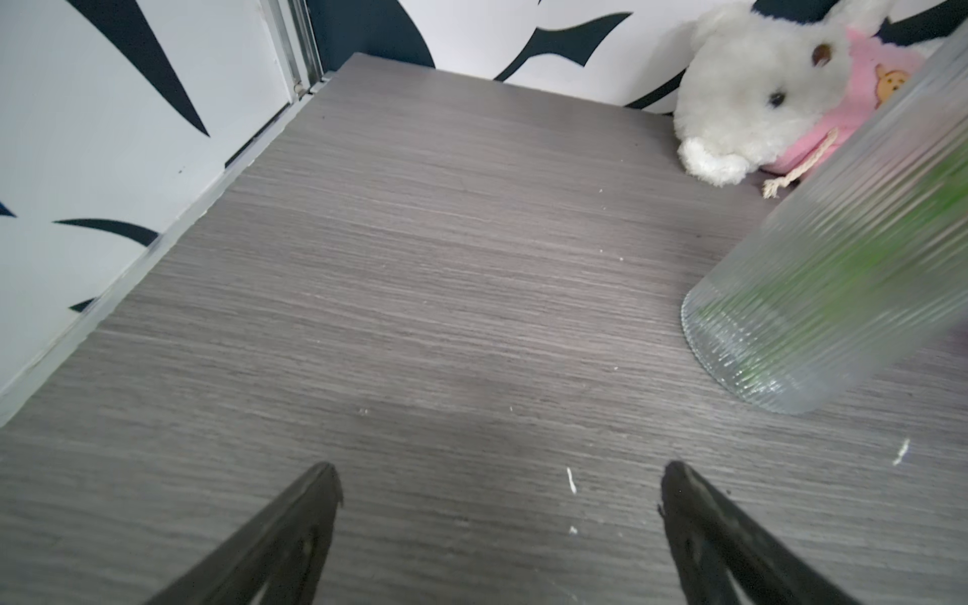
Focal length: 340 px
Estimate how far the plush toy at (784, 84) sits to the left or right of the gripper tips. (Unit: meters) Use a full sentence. The horizontal offset in the image from the tool tip to the plush toy at (784, 84) is 0.228 m right.
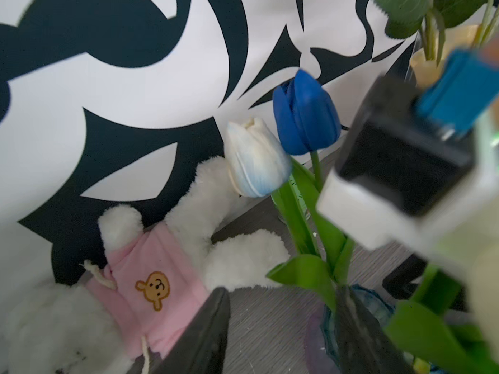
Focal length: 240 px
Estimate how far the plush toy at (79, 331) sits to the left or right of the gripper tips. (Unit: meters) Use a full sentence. The horizontal offset in the image from the tool tip to the plush toy at (79, 331) is 0.199 m left.
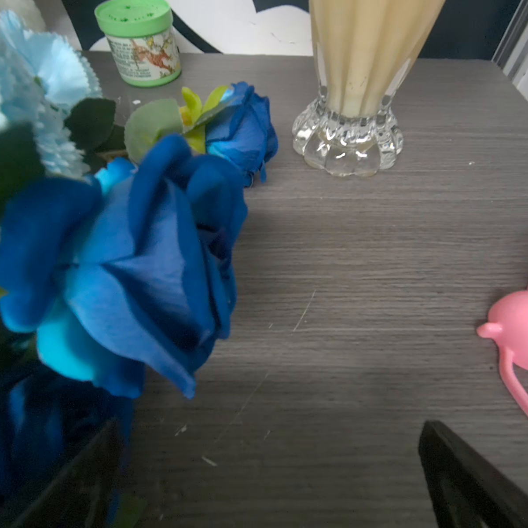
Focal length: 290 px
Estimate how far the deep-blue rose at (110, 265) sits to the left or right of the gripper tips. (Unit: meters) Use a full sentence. The horizontal offset in the image from the tool tip to the deep-blue rose at (110, 265) is 0.044 m left.
